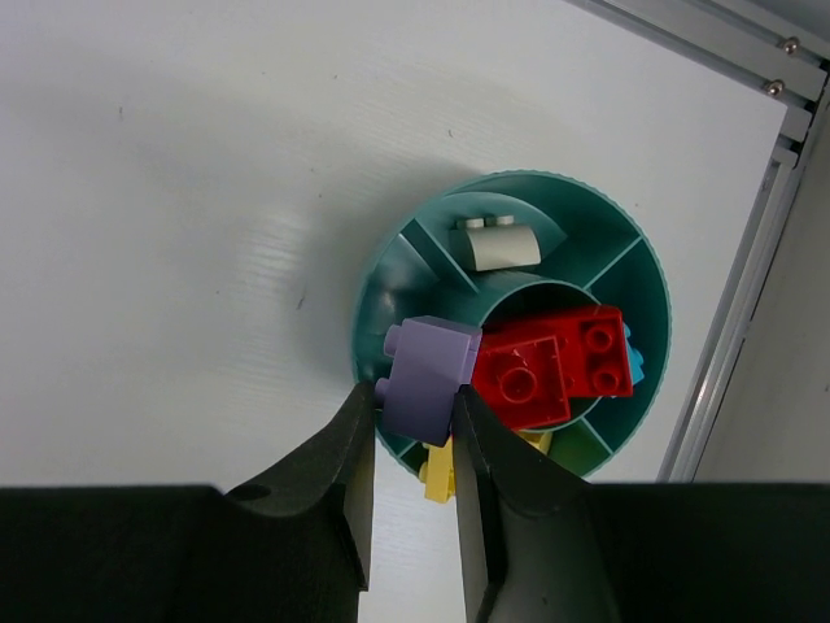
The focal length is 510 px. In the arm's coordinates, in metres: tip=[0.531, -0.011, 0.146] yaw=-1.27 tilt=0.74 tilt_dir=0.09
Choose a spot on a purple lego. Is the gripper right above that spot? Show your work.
Purple lego: pixel (433, 351)
Spot straight below the gripper: (415, 392)
Gap right in the image ~ 0.004 m
Gap up in the image ~ 0.013 m
Image right, in the arm's axes = (cos(yaw), sin(yaw)) = (cos(-1.27), sin(-1.27)) = (0.296, -0.955)
Image up, in the arm's axes = (-sin(yaw), cos(yaw)) = (0.955, 0.296)
Move = gap right * image right + gap up * image up = 0.004 * (0.296, -0.955) + 0.013 * (0.955, 0.296) = (0.014, 0.000) m
Target = tip + move = (0.531, -0.011) + (0.014, 0.000) = (0.545, -0.011) m
Distance to move = sqrt(0.014**2 + 0.000**2) = 0.014 m
Lined up (within 0.02 m)? 0.014 < 0.02, so yes
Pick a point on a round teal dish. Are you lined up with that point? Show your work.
Round teal dish: pixel (598, 256)
Spot straight below the gripper: (415, 392)
Gap right in the image ~ 0.102 m
Gap up in the image ~ 0.038 m
Image right, in the arm's axes = (cos(yaw), sin(yaw)) = (cos(-1.27), sin(-1.27)) = (0.296, -0.955)
Image up, in the arm's axes = (-sin(yaw), cos(yaw)) = (0.955, 0.296)
Move = gap right * image right + gap up * image up = 0.102 * (0.296, -0.955) + 0.038 * (0.955, 0.296) = (0.066, -0.086) m
Target = tip + move = (0.531, -0.011) + (0.066, -0.086) = (0.597, -0.097) m
Distance to move = sqrt(0.066**2 + (-0.086)**2) = 0.108 m
Lined up (within 0.02 m)? 0.108 >= 0.02, so no
